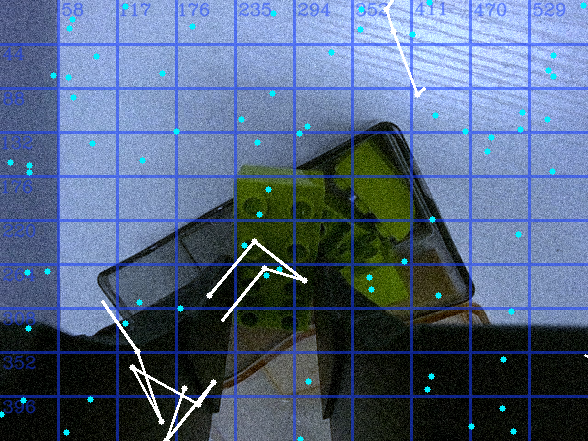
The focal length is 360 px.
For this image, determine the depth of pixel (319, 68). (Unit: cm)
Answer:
18.5 centimeters.
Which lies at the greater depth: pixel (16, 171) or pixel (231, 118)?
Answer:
Pixel (16, 171).
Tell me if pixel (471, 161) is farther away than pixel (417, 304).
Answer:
Yes.
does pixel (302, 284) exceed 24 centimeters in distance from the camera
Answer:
No.
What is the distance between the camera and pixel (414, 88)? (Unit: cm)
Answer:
17.9 centimeters.
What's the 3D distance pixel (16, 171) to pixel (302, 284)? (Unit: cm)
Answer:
23.9 centimeters.
